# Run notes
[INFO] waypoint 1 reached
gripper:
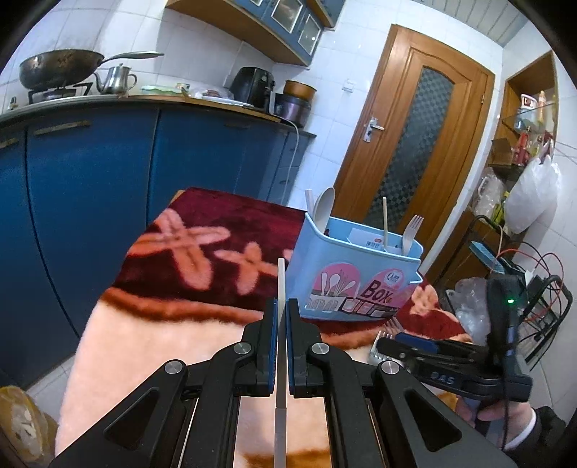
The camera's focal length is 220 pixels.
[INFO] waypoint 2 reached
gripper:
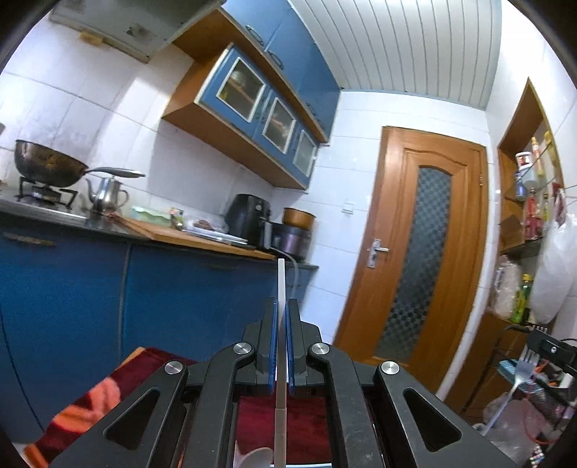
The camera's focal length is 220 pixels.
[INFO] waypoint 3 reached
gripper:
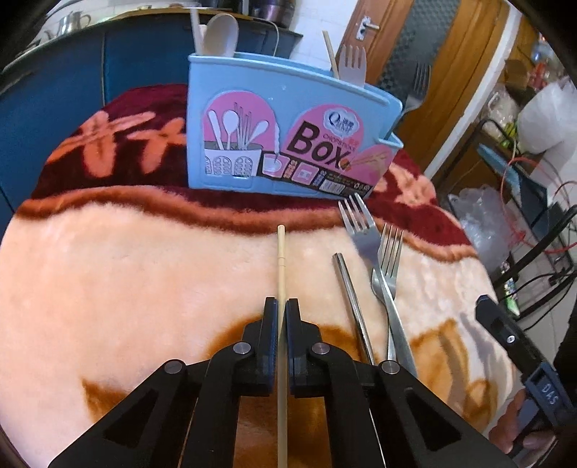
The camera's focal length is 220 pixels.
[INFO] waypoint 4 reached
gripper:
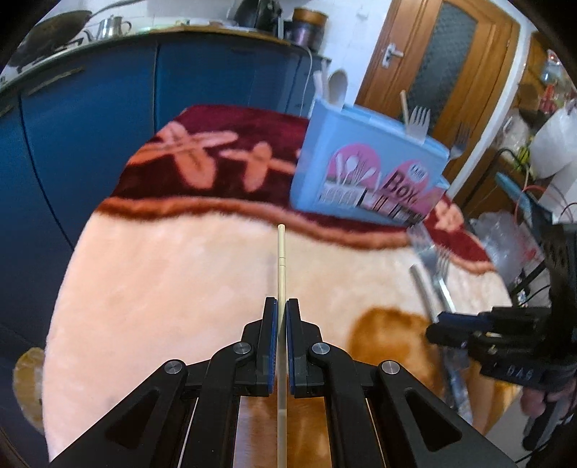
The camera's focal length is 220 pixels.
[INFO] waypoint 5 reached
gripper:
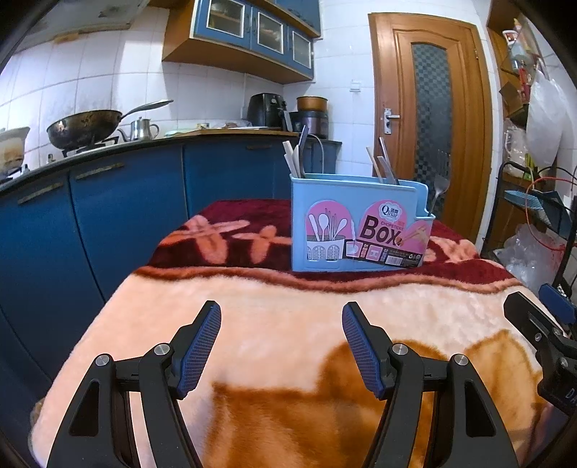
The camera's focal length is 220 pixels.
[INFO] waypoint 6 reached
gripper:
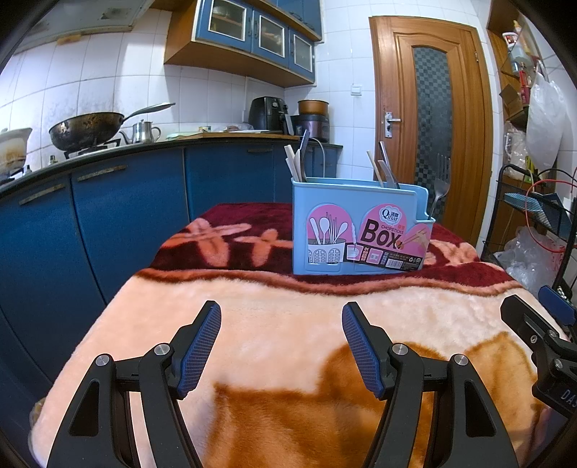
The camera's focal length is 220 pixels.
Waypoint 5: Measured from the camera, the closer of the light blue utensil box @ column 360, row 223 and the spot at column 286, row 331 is the spot at column 286, row 331.
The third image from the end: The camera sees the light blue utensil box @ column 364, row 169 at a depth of 7.4 in.
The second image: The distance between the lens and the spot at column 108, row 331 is 17.0 in.
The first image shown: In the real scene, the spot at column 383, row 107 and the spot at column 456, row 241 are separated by 38.5 in, point to point.
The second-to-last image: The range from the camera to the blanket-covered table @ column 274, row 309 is 7.7 in.
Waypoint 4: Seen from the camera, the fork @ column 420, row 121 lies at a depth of 7.7 in.
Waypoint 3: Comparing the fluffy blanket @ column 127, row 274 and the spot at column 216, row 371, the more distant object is the fluffy blanket @ column 127, row 274.
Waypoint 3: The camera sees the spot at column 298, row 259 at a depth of 6.0 in.
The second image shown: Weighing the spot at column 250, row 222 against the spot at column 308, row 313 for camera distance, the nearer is the spot at column 250, row 222.
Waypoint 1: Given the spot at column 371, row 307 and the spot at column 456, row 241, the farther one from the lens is the spot at column 456, row 241.
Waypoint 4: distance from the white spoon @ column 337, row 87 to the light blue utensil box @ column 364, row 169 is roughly 3.4 in
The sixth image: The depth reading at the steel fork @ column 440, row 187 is 8.6 in.
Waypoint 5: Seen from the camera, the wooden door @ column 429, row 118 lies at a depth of 40.4 in.
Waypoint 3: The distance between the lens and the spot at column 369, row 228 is 6.8 in.
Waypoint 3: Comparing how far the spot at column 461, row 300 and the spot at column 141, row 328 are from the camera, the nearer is the spot at column 141, row 328.
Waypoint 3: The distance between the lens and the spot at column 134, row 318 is 4.0 in.
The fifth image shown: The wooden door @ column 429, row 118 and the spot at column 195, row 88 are 57.3 in apart.
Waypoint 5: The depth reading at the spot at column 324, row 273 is 10.1 in.
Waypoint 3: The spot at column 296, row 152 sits 6.2 in from the camera.
